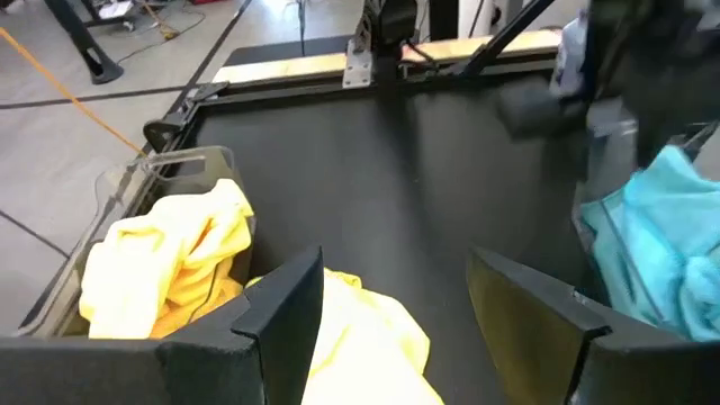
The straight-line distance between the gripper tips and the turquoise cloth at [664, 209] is 0.305 m.
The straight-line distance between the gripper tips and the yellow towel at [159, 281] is 0.286 m.
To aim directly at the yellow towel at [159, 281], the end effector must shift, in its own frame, down.
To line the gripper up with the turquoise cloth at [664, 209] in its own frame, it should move 0.239 m to the right and 0.049 m down.
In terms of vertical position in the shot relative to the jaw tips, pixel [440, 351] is further down.
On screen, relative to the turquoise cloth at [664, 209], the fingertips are lower.
